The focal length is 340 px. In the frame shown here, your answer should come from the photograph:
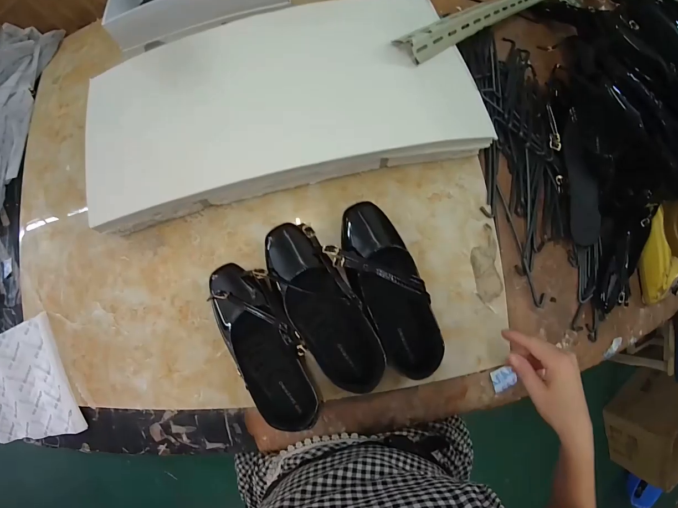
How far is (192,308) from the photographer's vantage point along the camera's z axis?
42.2cm

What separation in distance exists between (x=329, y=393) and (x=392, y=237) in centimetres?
21.5

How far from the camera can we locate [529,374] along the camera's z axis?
317 millimetres

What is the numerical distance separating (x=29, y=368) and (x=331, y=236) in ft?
1.884

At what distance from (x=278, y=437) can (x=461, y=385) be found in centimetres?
26.5

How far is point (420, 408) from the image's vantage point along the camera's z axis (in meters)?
0.426

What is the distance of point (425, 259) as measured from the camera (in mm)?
442

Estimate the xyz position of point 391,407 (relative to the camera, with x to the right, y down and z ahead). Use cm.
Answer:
(7.7, 20.5, 42.4)

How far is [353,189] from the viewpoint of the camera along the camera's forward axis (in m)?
0.448

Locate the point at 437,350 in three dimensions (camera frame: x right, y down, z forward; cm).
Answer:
(11.9, 11.1, 37.9)

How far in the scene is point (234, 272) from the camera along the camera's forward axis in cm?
40.9

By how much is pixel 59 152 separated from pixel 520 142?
2.548ft

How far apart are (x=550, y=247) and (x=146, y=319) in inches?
24.41

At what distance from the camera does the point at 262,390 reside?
396mm

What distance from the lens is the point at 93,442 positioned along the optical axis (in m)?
0.396

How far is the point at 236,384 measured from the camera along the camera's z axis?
41.5 centimetres

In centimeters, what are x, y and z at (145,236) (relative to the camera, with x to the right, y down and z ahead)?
(-27.3, -2.8, 42.8)

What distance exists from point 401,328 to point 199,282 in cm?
27.1
